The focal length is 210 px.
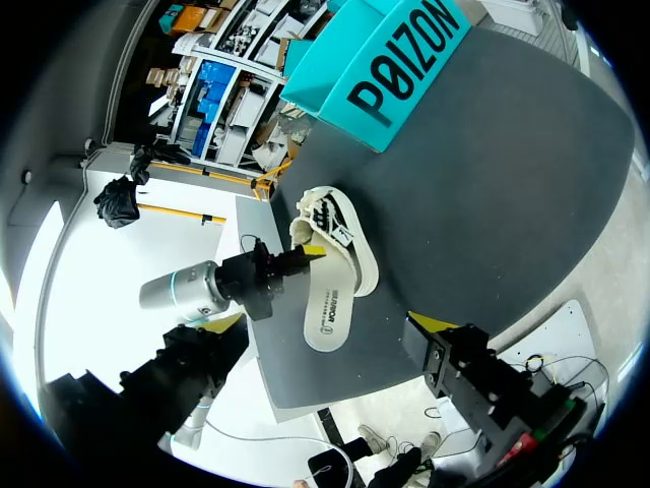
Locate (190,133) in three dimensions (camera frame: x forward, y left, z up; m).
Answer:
(2.027, 1.709, 1.356)

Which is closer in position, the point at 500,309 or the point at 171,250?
the point at 500,309

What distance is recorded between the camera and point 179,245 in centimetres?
166.4

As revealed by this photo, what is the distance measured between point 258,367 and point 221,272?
114.0 cm

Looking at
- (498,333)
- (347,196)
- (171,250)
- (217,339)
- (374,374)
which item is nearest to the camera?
(217,339)

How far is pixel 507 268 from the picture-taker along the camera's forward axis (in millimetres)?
190

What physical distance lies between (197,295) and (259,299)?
0.110 metres

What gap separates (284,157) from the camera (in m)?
2.552

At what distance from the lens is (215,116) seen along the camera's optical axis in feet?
5.630

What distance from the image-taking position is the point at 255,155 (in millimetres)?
2510

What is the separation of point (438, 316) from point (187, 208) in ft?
8.032

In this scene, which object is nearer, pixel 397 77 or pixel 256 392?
pixel 397 77

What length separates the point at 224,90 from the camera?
5.106 ft

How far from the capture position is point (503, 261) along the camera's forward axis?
195 millimetres

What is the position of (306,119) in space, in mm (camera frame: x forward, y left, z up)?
(1677, 183, 1089)

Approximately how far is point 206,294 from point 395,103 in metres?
0.451

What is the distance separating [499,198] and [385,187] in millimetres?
201

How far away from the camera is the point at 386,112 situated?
309mm

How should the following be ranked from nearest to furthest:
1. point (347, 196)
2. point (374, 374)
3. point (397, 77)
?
point (397, 77) → point (374, 374) → point (347, 196)

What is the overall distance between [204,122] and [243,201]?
1.950 m

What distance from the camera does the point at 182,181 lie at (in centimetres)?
186.5

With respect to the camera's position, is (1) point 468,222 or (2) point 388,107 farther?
(2) point 388,107

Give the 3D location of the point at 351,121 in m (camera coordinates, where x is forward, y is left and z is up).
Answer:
(0.305, -0.041, 0.194)
